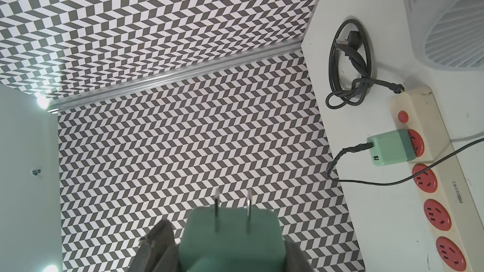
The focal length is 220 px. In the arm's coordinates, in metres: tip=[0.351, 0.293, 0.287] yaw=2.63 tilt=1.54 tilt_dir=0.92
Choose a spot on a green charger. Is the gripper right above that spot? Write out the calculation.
Green charger: pixel (228, 271)
Going straight down, the gripper lands: right of the picture
Gap right in the picture ≈ -0.015 m
Gap up in the picture ≈ 0.023 m
Picture right, in the arm's axes = (cos(yaw), sin(yaw)) = (cos(2.63), sin(2.63)) = (-0.872, 0.490)
Picture up, in the arm's axes = (-sin(yaw), cos(yaw)) = (-0.490, -0.872)
Move = gap right × picture right + gap up × picture up = -0.015 × (-0.872, 0.490) + 0.023 × (-0.490, -0.872) = (0.002, -0.027) m
Target = tip + move = (0.351, 0.293) + (0.002, -0.027) = (0.353, 0.266) m
Distance to move = √(0.002² + (-0.027)²) = 0.027 m
Lined up (within 0.02 m)? 0.027 ≥ 0.02, so no
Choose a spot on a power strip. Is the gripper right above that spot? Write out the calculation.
Power strip: pixel (458, 193)
Going straight down, the gripper lands: right of the picture
Gap right in the picture ≈ 0.127 m, ignoring height (the point only appears left of the landing spot because of the viewpoint)
Gap up in the picture ≈ -0.148 m
Picture right, in the arm's axes = (cos(yaw), sin(yaw)) = (cos(2.63), sin(2.63)) = (-0.872, 0.490)
Picture up, in the arm's axes = (-sin(yaw), cos(yaw)) = (-0.490, -0.872)
Move = gap right × picture right + gap up × picture up = 0.127 × (-0.872, 0.490) + (-0.148) × (-0.490, -0.872) = (-0.038, 0.191) m
Target = tip + move = (0.351, 0.293) + (-0.038, 0.191) = (0.313, 0.484) m
Distance to move = √((-0.038)² + 0.191²) = 0.195 m
Lined up (within 0.02 m)? 0.195 ≥ 0.02, so no
